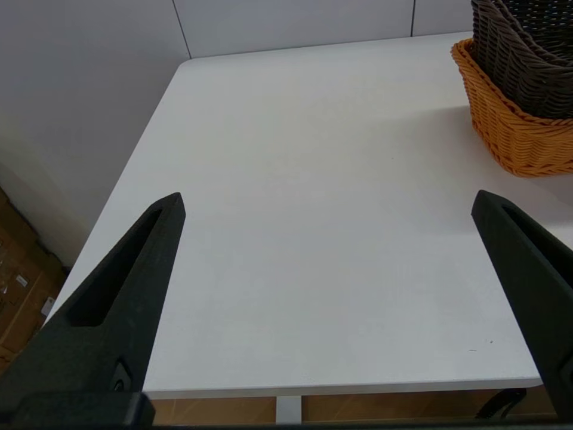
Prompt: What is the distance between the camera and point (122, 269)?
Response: 93 mm

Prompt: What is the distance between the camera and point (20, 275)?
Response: 1058 mm

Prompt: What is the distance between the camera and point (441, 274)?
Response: 328 mm

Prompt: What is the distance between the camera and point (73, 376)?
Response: 65 mm

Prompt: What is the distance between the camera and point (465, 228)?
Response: 360 mm

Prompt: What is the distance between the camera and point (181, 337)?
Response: 318 mm

